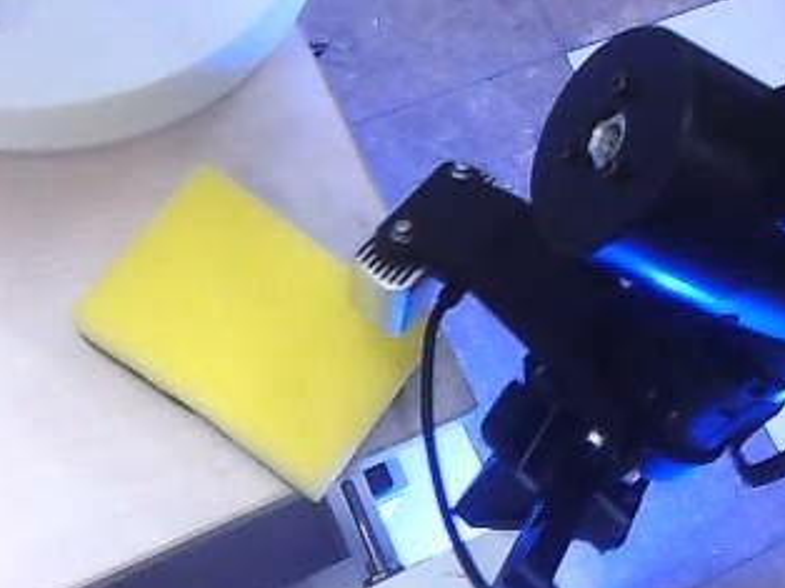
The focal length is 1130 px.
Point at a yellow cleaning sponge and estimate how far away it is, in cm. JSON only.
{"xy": [226, 306], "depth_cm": 37.3}
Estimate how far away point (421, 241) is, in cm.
35.2
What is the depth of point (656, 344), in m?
0.33
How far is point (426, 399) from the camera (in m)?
0.39
